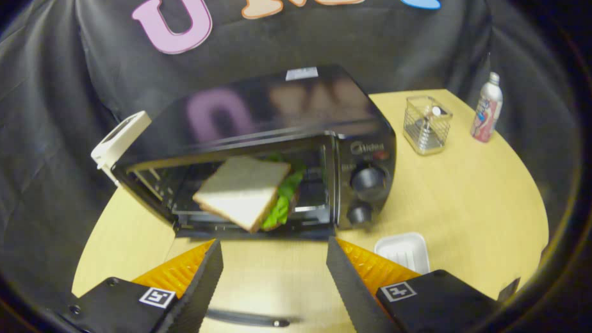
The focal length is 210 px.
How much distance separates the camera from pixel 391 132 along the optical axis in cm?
16.2

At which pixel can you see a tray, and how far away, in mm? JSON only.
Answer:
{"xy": [405, 251], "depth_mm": 248}

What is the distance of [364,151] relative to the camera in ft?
0.56

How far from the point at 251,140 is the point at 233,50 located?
0.54 meters

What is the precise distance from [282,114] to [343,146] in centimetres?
7.6

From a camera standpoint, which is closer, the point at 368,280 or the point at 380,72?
the point at 368,280

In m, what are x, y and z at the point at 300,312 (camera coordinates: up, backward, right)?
(-0.224, -0.214, 0.013)

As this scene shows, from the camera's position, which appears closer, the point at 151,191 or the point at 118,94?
the point at 151,191

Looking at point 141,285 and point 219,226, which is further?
point 219,226

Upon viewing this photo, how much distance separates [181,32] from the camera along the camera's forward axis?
46.4 centimetres

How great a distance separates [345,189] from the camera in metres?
0.21

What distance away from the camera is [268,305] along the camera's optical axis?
0.23 meters

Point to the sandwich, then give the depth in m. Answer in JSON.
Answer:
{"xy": [246, 192], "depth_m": 0.249}

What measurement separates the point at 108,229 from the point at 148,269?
0.715 ft

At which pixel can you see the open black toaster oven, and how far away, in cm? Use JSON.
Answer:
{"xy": [270, 147], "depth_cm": 17.8}

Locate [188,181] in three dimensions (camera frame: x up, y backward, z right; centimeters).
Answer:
(-3.2, -34.1, -19.2)

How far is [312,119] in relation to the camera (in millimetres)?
189

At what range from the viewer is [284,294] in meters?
0.24

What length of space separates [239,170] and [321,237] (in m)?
0.16

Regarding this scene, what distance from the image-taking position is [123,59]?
0.48 meters
